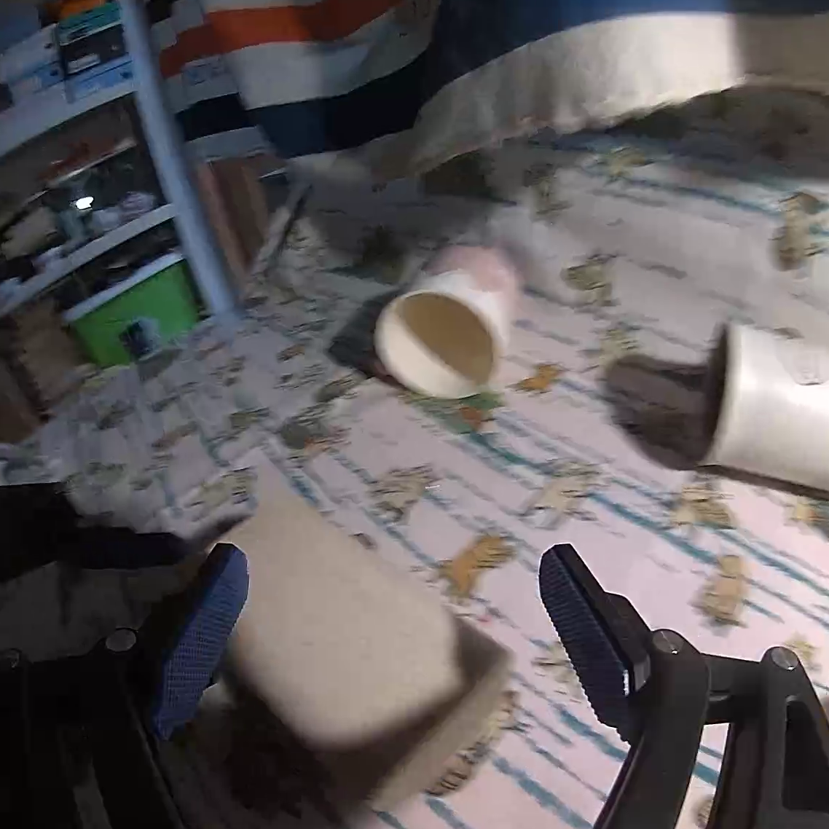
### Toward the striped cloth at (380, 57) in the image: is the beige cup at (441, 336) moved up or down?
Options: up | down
up

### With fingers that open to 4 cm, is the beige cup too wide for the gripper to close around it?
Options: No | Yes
Yes

